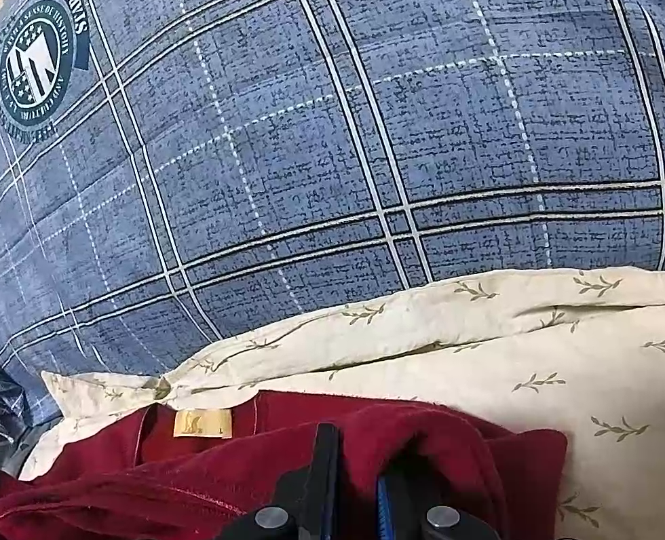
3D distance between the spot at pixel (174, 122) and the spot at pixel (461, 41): 17.4 cm.
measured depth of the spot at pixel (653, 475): 11.2 cm.
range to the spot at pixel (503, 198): 19.7 cm.
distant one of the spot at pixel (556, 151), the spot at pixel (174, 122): The spot at pixel (174, 122).
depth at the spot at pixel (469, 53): 17.7 cm.
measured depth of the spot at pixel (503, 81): 17.6 cm.
